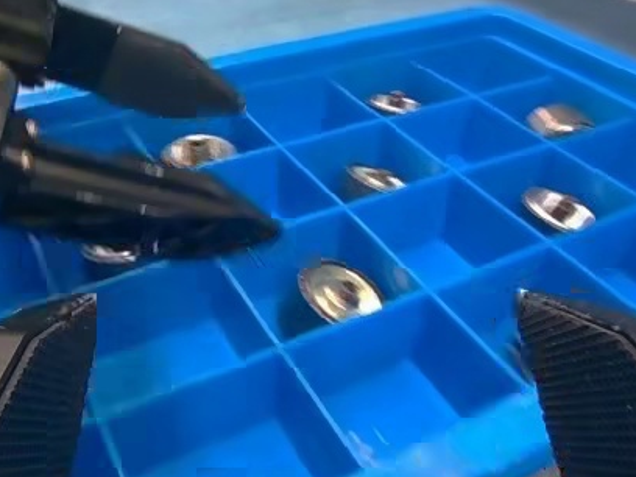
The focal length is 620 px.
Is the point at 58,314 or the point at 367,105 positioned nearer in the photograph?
the point at 58,314

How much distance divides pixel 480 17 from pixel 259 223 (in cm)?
25.4

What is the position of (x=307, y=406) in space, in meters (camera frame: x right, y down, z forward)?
(-0.004, 0.051, 0.189)

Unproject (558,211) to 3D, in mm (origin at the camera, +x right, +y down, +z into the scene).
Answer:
(102, -12, 276)

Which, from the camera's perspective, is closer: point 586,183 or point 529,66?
point 586,183

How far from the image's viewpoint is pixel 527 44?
367 millimetres

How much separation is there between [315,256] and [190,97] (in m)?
0.084

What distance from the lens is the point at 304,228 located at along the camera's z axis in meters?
0.246

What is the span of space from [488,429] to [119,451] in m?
0.106

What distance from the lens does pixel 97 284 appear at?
0.201 metres

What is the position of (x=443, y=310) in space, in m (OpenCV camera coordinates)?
(0.042, 0.025, 0.219)

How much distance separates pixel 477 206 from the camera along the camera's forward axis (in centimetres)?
27.3

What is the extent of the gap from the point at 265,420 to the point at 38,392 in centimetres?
14.7

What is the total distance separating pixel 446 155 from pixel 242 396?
194 millimetres

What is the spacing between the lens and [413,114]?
315 mm

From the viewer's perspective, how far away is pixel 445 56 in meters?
0.373

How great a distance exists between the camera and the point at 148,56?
0.200 metres

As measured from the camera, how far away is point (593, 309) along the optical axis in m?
0.094

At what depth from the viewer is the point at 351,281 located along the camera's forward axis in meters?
0.237

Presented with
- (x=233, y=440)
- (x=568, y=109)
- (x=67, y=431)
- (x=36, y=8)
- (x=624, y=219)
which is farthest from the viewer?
(x=568, y=109)

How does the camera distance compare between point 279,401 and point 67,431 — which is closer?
point 67,431

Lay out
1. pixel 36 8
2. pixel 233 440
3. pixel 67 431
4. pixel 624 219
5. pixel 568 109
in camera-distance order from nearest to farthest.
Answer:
pixel 67 431
pixel 36 8
pixel 233 440
pixel 624 219
pixel 568 109

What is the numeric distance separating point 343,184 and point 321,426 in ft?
0.455
